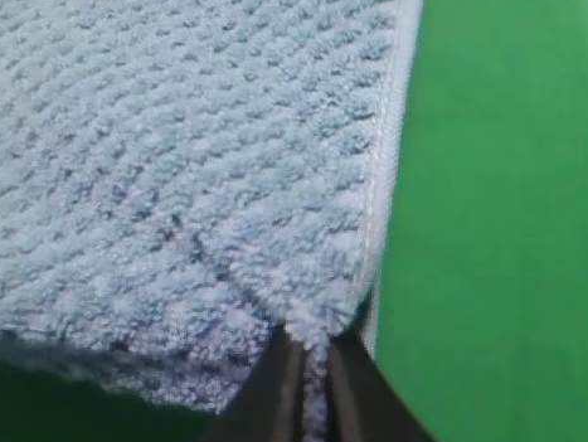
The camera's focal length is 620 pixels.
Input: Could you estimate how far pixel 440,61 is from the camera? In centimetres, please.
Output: about 20.4 centimetres
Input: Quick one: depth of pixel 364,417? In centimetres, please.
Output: about 8.7 centimetres
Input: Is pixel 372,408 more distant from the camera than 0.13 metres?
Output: nope
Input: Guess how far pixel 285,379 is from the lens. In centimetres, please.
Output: about 9.6 centimetres
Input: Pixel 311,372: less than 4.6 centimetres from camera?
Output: nope
